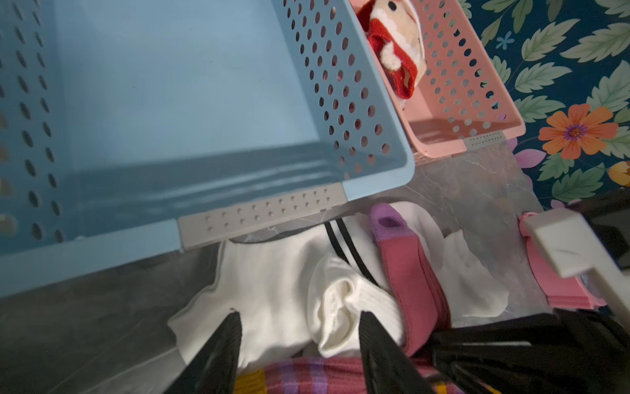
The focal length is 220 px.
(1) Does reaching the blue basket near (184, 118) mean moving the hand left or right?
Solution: left
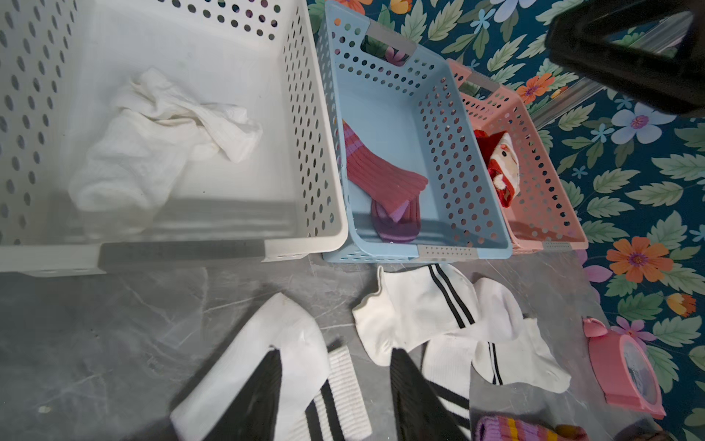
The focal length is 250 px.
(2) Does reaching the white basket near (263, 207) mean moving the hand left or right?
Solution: left
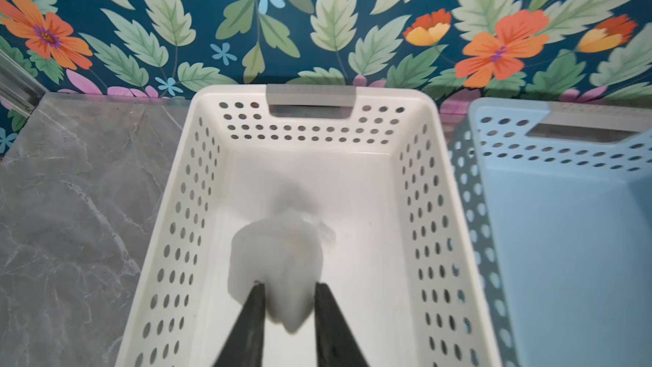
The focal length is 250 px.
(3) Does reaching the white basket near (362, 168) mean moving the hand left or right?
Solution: right
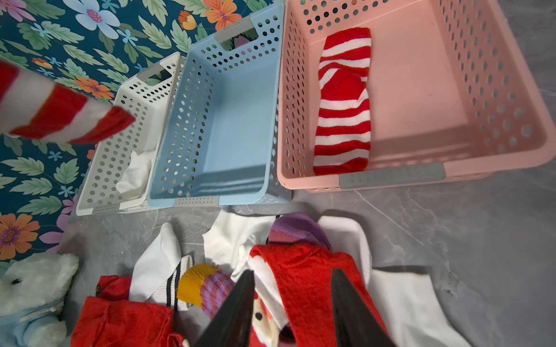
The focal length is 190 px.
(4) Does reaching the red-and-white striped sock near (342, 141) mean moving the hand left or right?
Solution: right
